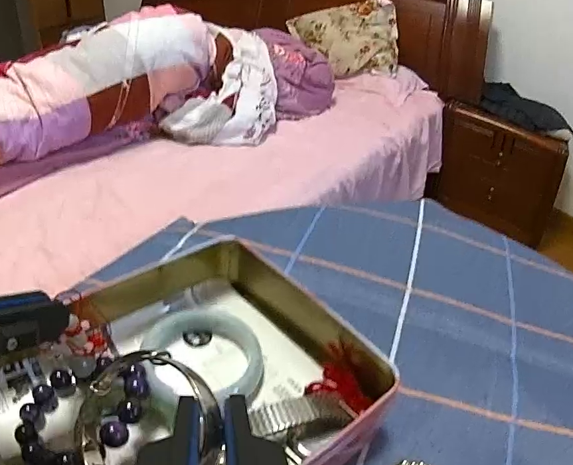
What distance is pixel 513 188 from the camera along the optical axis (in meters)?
1.462

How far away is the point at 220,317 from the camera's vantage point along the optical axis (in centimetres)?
25.2

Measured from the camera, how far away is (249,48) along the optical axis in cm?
110.9

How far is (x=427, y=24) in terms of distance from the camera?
59.97 inches

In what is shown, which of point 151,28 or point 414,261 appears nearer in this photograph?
point 414,261

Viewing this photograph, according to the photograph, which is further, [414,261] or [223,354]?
[414,261]

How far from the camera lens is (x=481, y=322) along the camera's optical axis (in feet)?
0.917

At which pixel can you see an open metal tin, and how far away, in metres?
[352, 346], 0.210 metres

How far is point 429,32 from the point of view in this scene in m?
1.529

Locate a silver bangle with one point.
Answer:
(202, 386)

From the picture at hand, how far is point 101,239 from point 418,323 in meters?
0.500

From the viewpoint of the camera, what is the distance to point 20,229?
24.35 inches

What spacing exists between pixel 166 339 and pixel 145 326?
18 mm

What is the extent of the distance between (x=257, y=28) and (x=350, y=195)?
141.3 centimetres

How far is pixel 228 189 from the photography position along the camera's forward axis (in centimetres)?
75.4

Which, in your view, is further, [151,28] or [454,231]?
[151,28]

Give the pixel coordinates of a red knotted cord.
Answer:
(342, 383)

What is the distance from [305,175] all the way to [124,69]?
471 millimetres

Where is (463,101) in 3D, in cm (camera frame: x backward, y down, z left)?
(-156.0, -57.5, -76.6)

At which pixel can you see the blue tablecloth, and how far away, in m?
(518, 369), 0.243 m

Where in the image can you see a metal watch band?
(285,416)

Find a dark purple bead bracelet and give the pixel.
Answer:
[50,399]

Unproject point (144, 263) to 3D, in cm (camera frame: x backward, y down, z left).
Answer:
(-30.5, 2.3, 11.1)
